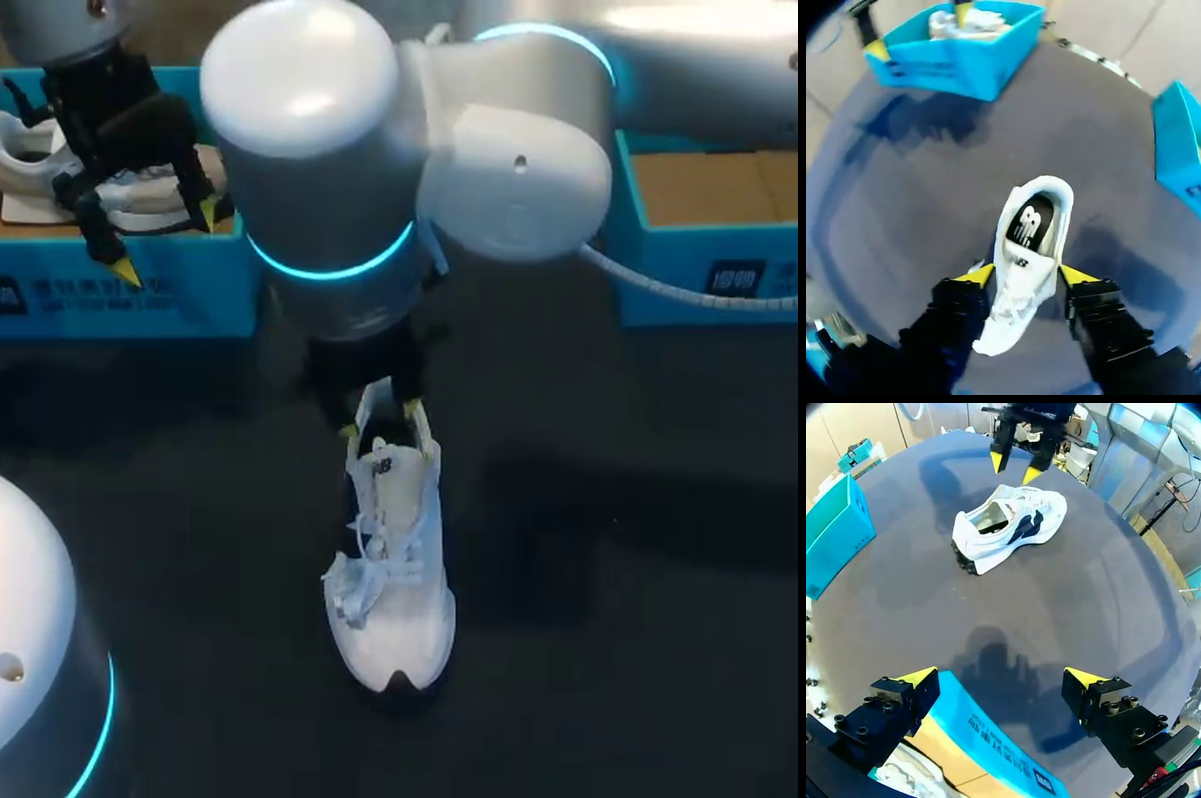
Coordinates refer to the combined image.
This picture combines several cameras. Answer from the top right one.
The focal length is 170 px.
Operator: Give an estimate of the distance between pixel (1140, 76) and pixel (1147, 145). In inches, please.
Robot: 74.5
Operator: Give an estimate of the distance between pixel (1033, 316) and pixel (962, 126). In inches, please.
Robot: 14.6
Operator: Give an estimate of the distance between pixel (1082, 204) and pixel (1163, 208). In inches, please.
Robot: 9.4
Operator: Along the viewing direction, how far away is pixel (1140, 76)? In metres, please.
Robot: 1.131
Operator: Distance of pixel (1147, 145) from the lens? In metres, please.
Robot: 0.309
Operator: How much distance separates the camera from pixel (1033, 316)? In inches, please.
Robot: 9.7
